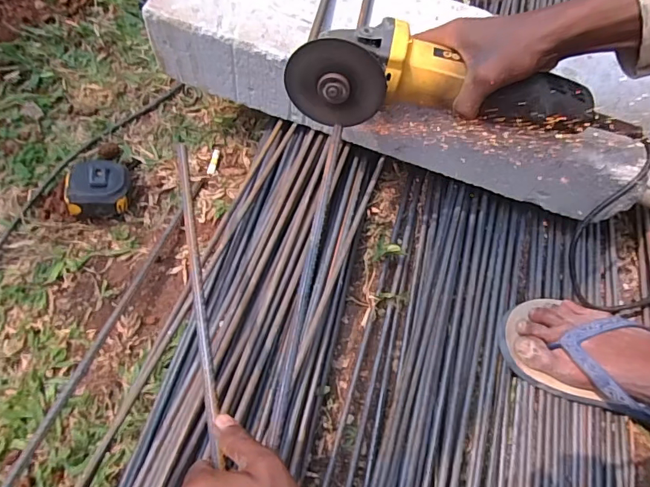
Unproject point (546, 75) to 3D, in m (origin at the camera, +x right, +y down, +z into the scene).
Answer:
(0.207, -0.157, 0.415)

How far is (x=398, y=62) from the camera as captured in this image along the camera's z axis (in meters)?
0.399

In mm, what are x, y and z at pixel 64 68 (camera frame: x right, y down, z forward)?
(-446, -300, 763)

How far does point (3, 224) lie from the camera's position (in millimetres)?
598

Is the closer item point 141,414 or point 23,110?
point 141,414

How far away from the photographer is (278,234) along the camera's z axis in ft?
1.657

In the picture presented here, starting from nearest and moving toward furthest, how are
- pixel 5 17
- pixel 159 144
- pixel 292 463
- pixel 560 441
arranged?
pixel 292 463, pixel 560 441, pixel 159 144, pixel 5 17

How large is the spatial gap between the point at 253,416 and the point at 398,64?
0.358m

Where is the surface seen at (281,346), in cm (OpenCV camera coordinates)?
(-4.6, 10.9, 47.1)

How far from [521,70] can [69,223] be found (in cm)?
56.5

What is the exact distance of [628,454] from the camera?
46.5 centimetres

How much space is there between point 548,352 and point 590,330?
5.2cm

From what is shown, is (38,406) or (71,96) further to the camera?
(71,96)

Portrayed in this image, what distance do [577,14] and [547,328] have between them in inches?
12.07

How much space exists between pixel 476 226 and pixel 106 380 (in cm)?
48.3

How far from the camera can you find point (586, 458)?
17.92 inches

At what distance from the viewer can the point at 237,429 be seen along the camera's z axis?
321mm

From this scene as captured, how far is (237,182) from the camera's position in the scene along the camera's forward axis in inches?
25.37

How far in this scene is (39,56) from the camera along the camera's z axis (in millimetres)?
764

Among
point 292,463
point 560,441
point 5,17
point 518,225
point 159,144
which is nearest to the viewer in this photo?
point 292,463

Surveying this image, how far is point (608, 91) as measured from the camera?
1.718 ft

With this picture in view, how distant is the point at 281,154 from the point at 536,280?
0.358 metres

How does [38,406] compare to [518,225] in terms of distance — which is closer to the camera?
[38,406]
